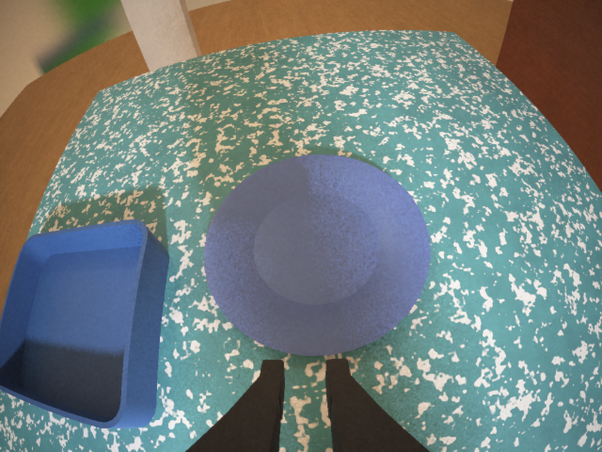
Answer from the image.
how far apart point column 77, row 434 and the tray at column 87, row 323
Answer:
The vector from point column 77, row 434 to the tray at column 87, row 323 has a length of 10.2 centimeters.
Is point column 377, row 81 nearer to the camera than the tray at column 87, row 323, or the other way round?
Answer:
Comparing the tray at column 87, row 323 with point column 377, row 81, the nearer to the camera is the tray at column 87, row 323.
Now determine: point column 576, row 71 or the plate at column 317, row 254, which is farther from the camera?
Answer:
Comparing point column 576, row 71 with the plate at column 317, row 254, the object at greater depth is point column 576, row 71.
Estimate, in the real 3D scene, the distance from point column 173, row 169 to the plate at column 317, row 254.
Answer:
The straight-line distance between point column 173, row 169 and the plate at column 317, row 254 is 18.9 centimeters.
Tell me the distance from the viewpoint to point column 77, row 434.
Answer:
In this image, the depth of point column 77, row 434 is roughly 15.8 centimeters.
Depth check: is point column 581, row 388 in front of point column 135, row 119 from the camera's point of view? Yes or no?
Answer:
Yes.
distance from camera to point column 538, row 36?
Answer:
Point column 538, row 36 appears at a camera distance of 37.1 centimeters.
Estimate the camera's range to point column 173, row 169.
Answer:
The scene depth at point column 173, row 169 is 30.3 centimeters.
